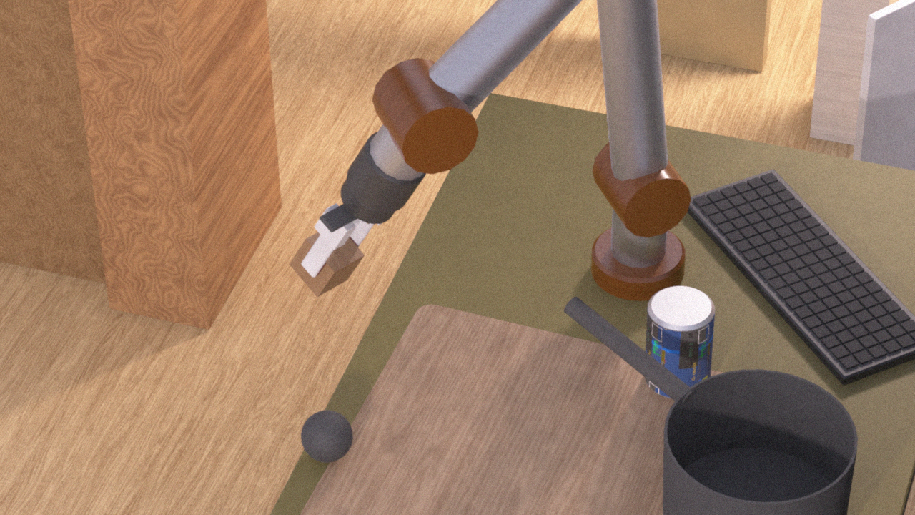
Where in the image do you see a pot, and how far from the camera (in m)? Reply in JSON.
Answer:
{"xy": [743, 437], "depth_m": 2.832}

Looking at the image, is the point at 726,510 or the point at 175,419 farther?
the point at 175,419

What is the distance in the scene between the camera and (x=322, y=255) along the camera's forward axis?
111.51 inches

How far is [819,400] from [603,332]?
24.0cm

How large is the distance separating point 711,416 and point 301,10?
6.894 feet

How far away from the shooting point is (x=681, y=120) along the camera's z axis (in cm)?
446.4

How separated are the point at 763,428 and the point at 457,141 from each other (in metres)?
0.47

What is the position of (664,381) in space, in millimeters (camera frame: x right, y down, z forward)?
(219, 131, 2760)

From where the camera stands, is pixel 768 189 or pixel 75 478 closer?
pixel 768 189

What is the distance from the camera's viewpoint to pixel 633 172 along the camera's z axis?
9.625 ft

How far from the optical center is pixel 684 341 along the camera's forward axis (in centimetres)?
284.5

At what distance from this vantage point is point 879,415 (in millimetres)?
2883

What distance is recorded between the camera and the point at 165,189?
12.805 feet

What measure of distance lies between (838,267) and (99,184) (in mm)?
1334

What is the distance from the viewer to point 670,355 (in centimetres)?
286.1

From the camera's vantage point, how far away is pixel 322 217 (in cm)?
276.2

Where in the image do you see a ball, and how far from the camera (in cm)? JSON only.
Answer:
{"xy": [327, 436], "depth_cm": 280.1}

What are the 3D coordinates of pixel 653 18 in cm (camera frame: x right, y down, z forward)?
(21.1, -25.8, 280.4)
